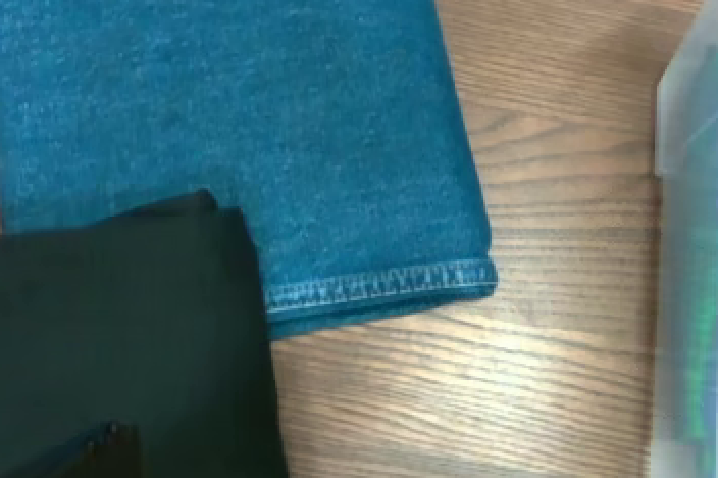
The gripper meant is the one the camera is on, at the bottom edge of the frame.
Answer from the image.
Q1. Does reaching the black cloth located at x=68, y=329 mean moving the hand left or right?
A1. Left

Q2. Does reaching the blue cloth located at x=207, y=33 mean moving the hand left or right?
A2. Left

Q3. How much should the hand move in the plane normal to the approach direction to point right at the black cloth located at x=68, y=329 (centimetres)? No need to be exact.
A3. 15 centimetres to the left, then 8 centimetres down

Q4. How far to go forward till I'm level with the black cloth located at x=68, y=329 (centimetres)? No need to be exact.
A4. 14 centimetres

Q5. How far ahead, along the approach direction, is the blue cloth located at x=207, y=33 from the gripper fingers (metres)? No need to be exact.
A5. 0.26 metres

